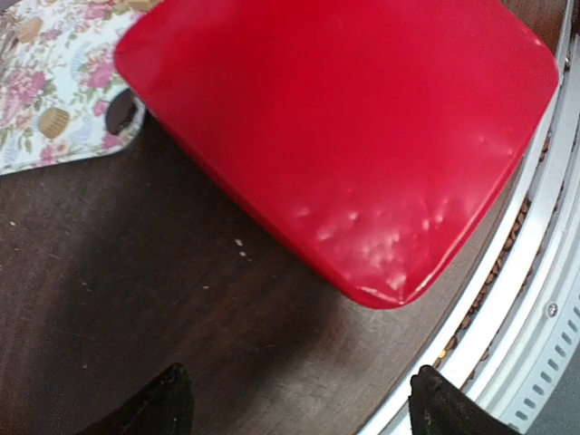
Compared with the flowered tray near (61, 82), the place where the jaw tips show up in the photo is lower.
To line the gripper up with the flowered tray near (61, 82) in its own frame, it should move 194 mm left and 120 mm up.
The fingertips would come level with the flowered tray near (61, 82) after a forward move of 144 mm.
